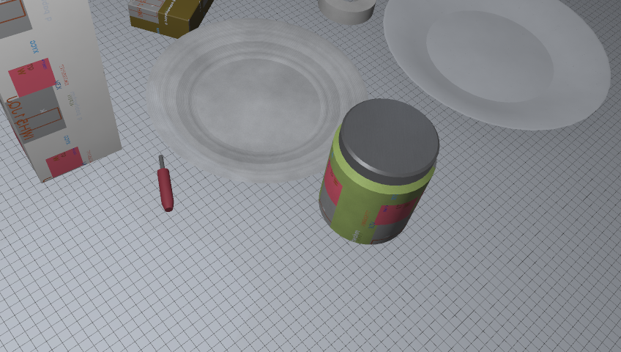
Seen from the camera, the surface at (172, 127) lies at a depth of 52.7 centimetres.
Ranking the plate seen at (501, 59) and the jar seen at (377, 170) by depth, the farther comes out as the plate.
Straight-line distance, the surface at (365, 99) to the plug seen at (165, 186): 21.6 centimetres.
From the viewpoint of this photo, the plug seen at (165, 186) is 49.4 centimetres away.
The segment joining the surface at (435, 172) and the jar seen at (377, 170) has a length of 15.9 centimetres.
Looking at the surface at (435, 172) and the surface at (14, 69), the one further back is the surface at (435, 172).
